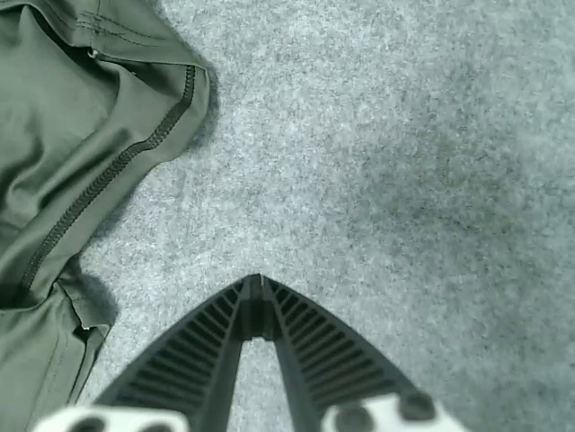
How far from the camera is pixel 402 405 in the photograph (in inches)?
3.00

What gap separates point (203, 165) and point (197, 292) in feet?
0.239

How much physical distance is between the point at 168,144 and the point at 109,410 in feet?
0.507

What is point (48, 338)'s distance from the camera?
0.227m

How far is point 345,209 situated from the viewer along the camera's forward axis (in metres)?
0.226

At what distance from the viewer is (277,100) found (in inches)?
9.07

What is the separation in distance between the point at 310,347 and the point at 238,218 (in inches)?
5.57

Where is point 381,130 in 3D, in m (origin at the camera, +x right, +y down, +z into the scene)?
(0.053, -0.047, 0.225)

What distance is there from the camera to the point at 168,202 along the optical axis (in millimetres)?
235

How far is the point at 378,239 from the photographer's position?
225 mm

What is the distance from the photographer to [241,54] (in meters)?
0.232

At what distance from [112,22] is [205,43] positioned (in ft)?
0.162

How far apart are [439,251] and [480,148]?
0.060 metres

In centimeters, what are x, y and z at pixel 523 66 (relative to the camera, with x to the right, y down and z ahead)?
(12.8, -8.1, 22.0)

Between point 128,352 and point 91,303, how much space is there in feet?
0.118

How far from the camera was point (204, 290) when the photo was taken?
23.2cm

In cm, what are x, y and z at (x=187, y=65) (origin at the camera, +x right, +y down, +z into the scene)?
(-5.4, -8.2, 22.2)

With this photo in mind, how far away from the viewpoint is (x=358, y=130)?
226mm
